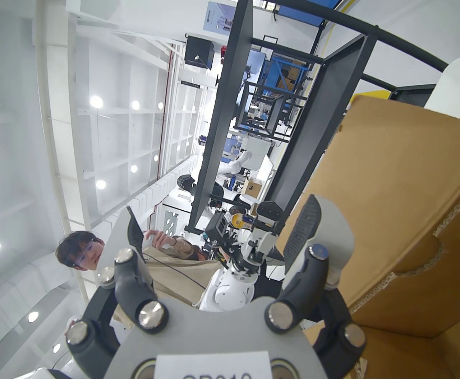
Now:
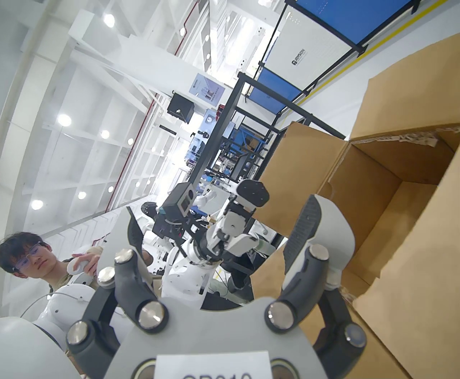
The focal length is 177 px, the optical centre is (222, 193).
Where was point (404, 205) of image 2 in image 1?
out of view
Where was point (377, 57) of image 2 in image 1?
out of view
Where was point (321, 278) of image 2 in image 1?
on the gripper
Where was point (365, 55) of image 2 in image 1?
out of view
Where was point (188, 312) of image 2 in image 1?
on the gripper
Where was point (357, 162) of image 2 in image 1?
out of view
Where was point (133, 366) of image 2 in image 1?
on the gripper
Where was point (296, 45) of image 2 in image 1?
out of view
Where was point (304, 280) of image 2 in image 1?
on the gripper
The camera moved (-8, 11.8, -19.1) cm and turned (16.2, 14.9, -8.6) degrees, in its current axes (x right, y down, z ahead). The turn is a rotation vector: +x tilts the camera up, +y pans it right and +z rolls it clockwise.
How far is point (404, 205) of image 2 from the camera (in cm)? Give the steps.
Same point in image 1: out of view, so can't triangulate
Depth by eye ≈ 32.0 cm
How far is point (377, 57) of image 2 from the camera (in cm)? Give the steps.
Same point in image 1: out of view, so can't triangulate
Depth by eye ≈ 165.2 cm
